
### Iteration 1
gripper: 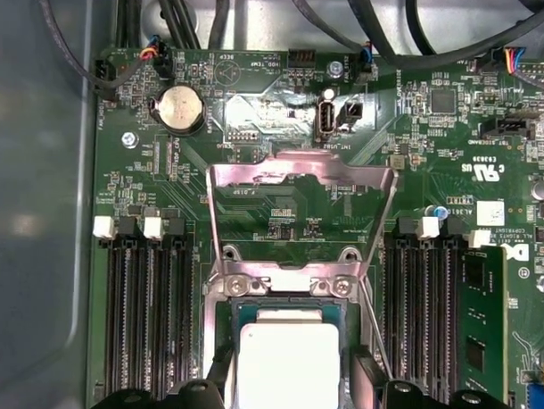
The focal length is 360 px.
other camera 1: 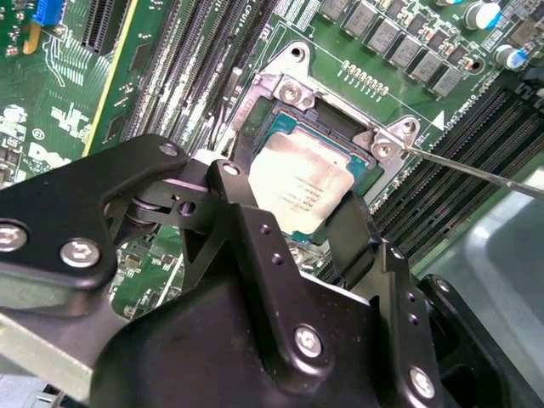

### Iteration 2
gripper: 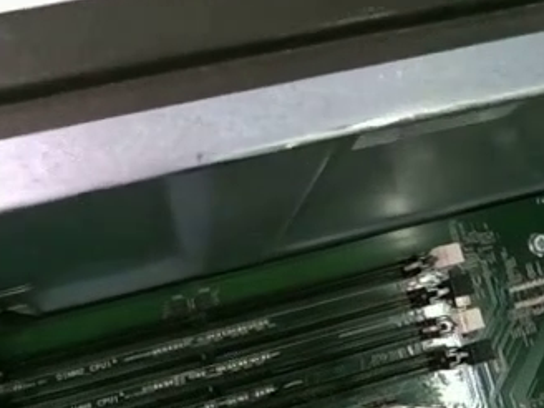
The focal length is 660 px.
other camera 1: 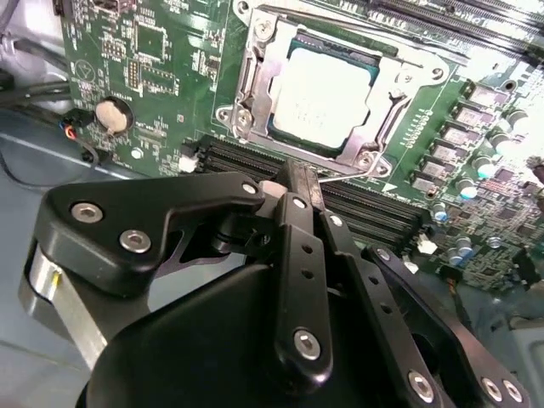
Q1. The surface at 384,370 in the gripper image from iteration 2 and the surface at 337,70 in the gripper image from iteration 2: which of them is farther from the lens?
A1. surface at 384,370 in the gripper image from iteration 2

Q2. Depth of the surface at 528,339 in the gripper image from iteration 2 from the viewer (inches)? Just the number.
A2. 8.5

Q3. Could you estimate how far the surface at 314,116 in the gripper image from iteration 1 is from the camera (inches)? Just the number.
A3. 6.5

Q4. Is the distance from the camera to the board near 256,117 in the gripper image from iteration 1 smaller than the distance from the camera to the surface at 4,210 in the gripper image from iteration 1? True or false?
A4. false

